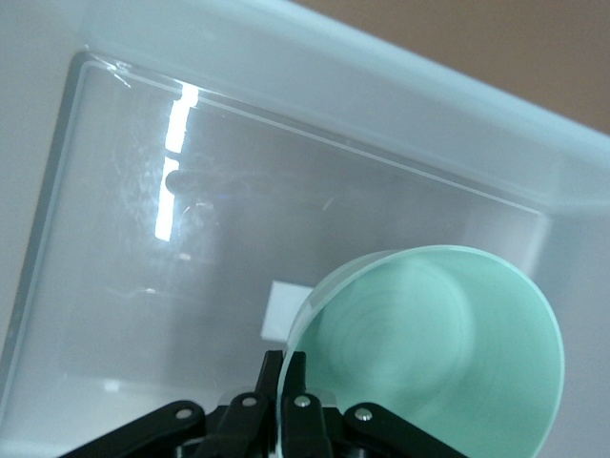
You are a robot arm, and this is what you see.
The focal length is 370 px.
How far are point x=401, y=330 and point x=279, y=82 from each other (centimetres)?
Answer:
~14.0 cm
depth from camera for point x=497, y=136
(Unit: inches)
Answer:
~6.6 in
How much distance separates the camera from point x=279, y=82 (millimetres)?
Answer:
~177 mm
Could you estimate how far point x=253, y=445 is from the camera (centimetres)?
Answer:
~9.7 cm
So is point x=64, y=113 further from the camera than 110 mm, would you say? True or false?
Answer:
True
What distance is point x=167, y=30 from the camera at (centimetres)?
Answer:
~16.4 cm
